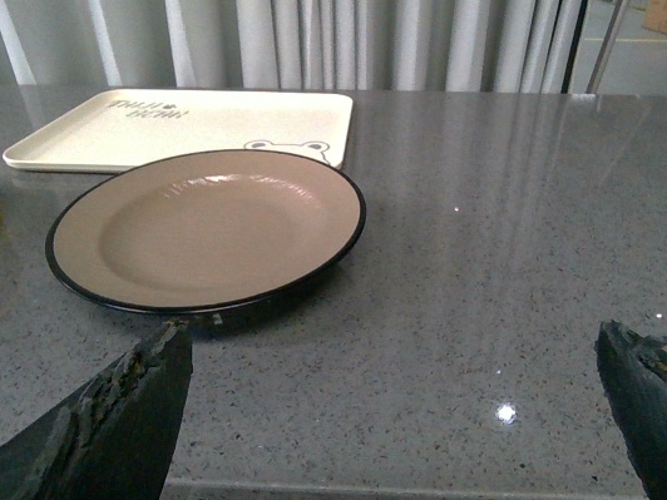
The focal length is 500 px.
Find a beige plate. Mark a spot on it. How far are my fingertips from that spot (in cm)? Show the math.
Where the fingertips would meet: pixel (380, 335), depth ≈ 10.0 cm
Beige plate: pixel (199, 232), depth ≈ 39.6 cm
Forward = object depth - fingertip depth = 39.6 - 10.0 = 29.6 cm
Right of the fingertips ≈ -12.0 cm
Down from the fingertips ≈ -1.5 cm
Distance = sqrt(forward^2 + right^2 + down^2) = sqrt(29.6^2 + (-12.0)^2 + (-1.5)^2) = 32.0 cm
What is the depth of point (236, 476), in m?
0.239
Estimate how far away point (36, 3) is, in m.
0.780
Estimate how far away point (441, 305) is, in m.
0.351
